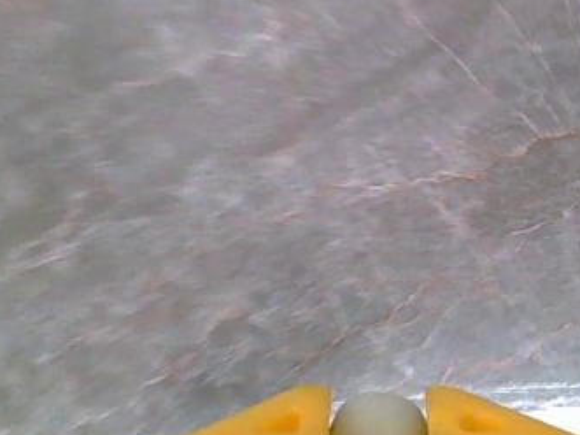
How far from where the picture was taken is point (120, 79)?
21.5 cm

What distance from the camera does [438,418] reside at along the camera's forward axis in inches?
3.15

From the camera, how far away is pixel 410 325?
0.20 metres

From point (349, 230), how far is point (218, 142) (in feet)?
0.15

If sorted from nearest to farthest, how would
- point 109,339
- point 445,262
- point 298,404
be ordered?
point 298,404, point 445,262, point 109,339

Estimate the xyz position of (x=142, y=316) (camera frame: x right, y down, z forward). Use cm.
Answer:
(-4.7, 3.2, 23.3)

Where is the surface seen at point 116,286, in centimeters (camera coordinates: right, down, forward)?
(-5.5, 2.2, 23.4)

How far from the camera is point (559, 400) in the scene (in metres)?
0.18

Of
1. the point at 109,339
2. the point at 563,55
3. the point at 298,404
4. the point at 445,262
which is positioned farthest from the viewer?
the point at 109,339

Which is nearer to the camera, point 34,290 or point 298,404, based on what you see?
point 298,404

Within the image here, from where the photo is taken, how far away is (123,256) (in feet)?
0.76

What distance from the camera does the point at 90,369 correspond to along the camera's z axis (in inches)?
9.73

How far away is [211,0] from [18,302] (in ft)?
0.42

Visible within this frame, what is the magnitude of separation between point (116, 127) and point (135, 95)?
0.49 inches

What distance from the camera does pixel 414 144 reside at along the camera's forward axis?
18.3 centimetres

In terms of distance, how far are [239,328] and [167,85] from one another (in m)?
0.08

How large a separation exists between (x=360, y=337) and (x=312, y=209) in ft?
0.13

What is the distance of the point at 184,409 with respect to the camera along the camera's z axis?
0.773 feet

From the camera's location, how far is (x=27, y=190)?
239 millimetres

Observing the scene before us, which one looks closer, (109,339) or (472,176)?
(472,176)

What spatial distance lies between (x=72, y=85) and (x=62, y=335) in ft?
0.28

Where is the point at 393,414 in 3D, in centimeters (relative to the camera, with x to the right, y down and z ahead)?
(1.3, 2.4, 8.5)
